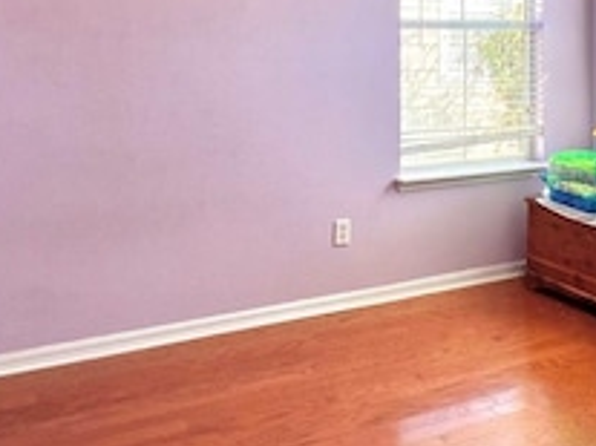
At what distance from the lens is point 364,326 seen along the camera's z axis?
12.2 feet

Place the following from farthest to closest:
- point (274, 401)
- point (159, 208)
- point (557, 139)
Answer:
point (557, 139) > point (159, 208) > point (274, 401)

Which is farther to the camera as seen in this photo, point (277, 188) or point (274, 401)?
point (277, 188)

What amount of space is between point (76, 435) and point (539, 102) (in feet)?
8.82

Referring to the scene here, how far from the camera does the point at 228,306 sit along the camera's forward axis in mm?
3765

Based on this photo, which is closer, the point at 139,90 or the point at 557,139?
the point at 139,90

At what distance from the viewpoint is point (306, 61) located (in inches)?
146

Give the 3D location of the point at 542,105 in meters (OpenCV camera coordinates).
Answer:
(1.30, -0.63, 4.19)

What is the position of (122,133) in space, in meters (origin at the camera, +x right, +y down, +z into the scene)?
(-0.67, -0.37, 3.50)

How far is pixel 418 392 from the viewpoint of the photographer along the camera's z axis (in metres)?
2.99

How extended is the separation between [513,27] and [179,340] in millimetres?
2219

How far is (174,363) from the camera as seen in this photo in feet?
11.3

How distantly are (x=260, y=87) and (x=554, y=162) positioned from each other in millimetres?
1479

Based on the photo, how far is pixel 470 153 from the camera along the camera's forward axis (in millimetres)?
4174

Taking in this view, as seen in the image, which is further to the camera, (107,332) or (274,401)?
(107,332)

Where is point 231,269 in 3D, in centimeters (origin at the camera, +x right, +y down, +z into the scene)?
(-26, 19, 374)

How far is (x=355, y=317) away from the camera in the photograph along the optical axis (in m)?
3.83

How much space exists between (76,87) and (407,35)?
4.89ft

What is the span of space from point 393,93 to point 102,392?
1.77 m

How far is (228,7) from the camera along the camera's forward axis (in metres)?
3.54

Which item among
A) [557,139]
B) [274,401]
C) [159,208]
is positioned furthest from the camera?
[557,139]

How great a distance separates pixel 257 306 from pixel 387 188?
31.7 inches

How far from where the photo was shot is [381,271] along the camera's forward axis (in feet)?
13.1
